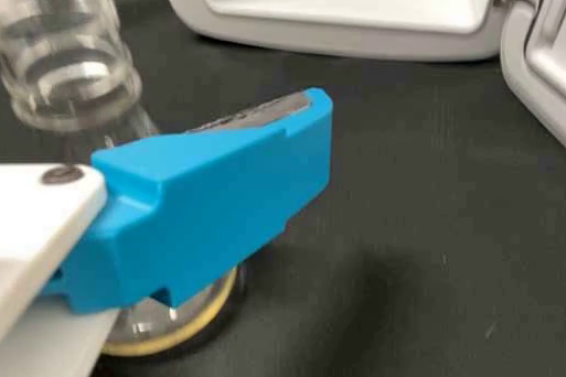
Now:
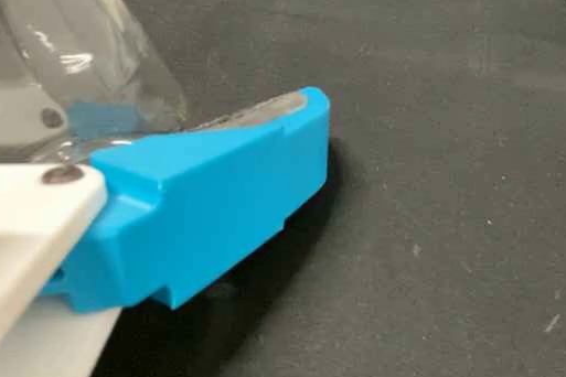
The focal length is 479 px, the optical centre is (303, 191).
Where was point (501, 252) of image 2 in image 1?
[451, 280]
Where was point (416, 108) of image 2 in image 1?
[387, 177]
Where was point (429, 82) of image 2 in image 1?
[397, 157]
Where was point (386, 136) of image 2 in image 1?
[364, 198]
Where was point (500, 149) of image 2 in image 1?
[452, 204]
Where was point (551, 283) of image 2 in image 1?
[490, 302]
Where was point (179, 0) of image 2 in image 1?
[206, 107]
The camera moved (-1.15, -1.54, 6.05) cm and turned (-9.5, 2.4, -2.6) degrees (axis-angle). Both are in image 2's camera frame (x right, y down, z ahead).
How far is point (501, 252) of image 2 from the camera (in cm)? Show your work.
In image 1: (451, 280)
Lens distortion: small
Corrected for the turn = (451, 280) rotated by (9.5, -2.4, 2.6) degrees = (425, 205)
Shift in x = 425 − 501 = -76 px
Pixels from centre = 425 − 303 = 122 px
Depth = (focal length × move right − pixels from centre × move ahead) ÷ shift = (479 × (-1.15) − 122 × 6.05) ÷ (-76) = (-550.85 − 738.1) ÷ (-76) = -1288.95 ÷ (-76) = 17.0 cm
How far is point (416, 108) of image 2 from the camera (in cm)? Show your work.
In image 1: (387, 177)
Lens distortion: small
Corrected for the turn = (387, 177) rotated by (9.5, -2.4, 2.6) degrees = (370, 100)
Shift in x = 370 − 416 = -46 px
Pixels from centre = 370 − 303 = 67 px
Depth = (focal length × move right − pixels from centre × move ahead) ÷ shift = (479 × (-1.15) − 67 × 6.05) ÷ (-46) = (-550.85 − 405.35) ÷ (-46) = -956.2 ÷ (-46) = 20.8 cm
